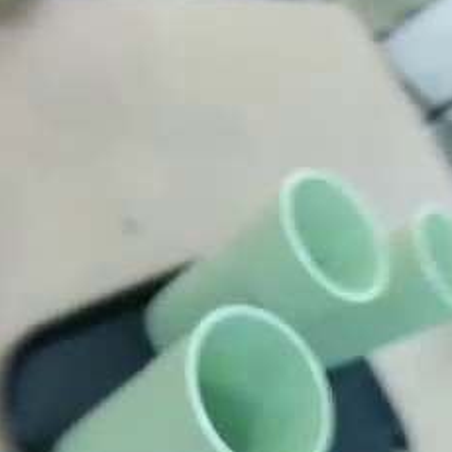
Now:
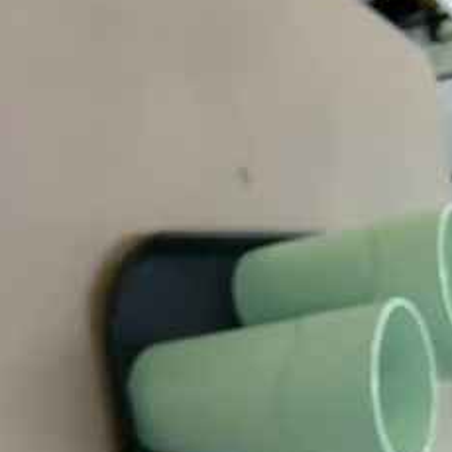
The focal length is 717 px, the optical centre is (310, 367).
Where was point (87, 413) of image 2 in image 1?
out of view
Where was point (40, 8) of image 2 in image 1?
out of view
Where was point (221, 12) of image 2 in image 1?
[51, 82]
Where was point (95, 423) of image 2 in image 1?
out of view
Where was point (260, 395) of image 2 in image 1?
out of view
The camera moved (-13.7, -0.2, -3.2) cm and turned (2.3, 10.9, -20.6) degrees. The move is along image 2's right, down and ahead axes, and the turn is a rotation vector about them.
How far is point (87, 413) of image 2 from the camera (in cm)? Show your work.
Match in image 1: out of view, so can't triangulate
Depth ≈ 37.5 cm
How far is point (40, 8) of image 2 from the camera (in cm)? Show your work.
Match in image 1: out of view, so can't triangulate
Depth ≈ 34.8 cm
